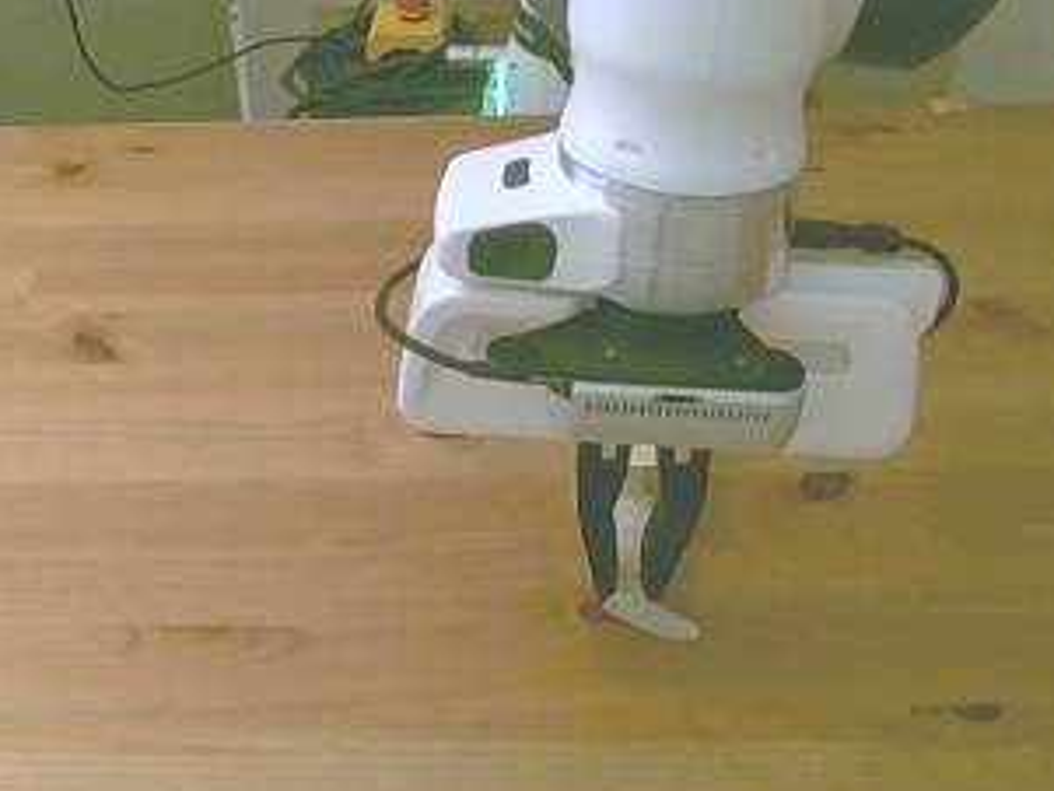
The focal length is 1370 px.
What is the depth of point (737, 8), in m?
0.423
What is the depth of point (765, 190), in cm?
46.0
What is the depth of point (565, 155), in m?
0.483
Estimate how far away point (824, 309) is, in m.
0.498
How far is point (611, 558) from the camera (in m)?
0.573
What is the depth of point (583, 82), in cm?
46.9
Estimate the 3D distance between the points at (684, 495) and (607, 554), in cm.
4.4
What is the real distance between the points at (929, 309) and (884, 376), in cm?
3.0
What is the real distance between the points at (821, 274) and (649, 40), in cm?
12.8
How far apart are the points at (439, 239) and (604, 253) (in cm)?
5.9
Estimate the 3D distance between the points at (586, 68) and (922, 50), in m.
0.147
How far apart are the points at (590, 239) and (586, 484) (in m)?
0.131
